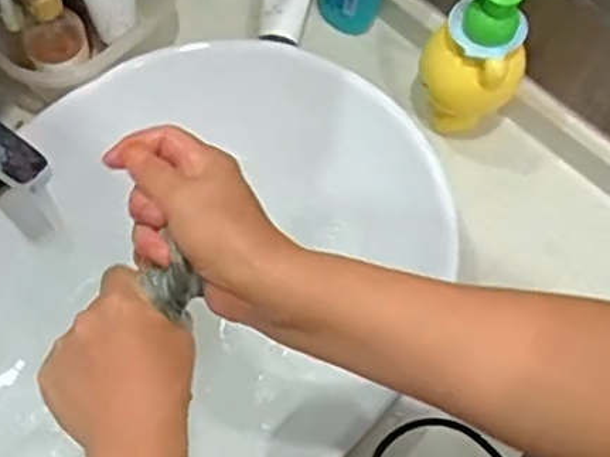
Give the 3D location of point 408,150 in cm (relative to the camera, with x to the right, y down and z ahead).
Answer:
(8.4, -6.4, 69.1)

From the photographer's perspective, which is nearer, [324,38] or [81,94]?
[81,94]

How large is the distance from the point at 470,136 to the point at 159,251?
41.4cm

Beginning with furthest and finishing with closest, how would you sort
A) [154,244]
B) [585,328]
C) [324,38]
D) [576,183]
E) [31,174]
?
[324,38] → [576,183] → [31,174] → [154,244] → [585,328]

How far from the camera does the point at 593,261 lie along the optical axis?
28.34 inches

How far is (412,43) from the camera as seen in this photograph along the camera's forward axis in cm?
81.1

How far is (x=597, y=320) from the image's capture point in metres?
0.39

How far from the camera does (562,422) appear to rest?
380mm

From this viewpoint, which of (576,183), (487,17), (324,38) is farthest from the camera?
(324,38)

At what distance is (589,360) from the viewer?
0.38 m

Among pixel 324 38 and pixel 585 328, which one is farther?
pixel 324 38

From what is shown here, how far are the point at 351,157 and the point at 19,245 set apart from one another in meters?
0.31

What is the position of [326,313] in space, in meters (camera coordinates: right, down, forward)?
(0.010, 0.043, 0.410)

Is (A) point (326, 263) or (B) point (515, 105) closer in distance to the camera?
(A) point (326, 263)

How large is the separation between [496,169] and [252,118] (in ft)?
0.73

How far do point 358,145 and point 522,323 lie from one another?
33.4cm

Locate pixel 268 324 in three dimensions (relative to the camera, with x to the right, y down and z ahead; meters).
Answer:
(-0.020, 0.052, 0.433)

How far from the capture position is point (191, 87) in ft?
2.38

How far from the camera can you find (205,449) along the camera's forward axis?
67.0 cm

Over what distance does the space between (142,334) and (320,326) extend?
99mm

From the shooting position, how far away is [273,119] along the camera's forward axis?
720 millimetres

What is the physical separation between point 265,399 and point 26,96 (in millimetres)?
370

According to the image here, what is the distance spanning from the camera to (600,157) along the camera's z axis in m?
0.74
